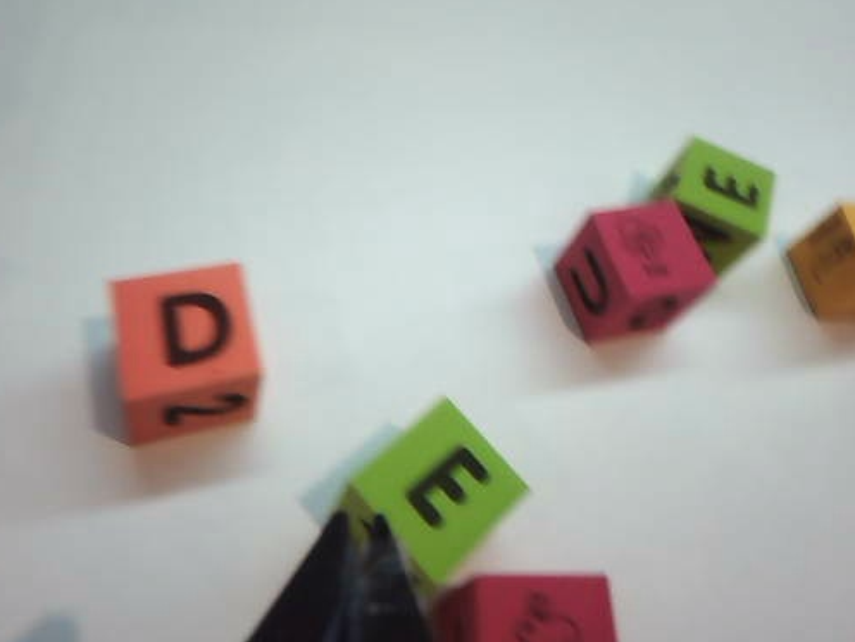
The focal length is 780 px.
<question>If the lime cube located at <436, 485> is dragged toward the orange cube located at <187, 352>, which side of the lime cube located at <436, 485> leads, right or left?</question>
<answer>left</answer>
<question>Would a robot that believes the orange cube located at <187, 352> is further left than the lime cube located at <436, 485> in this view be mistaken?</question>
<answer>no</answer>
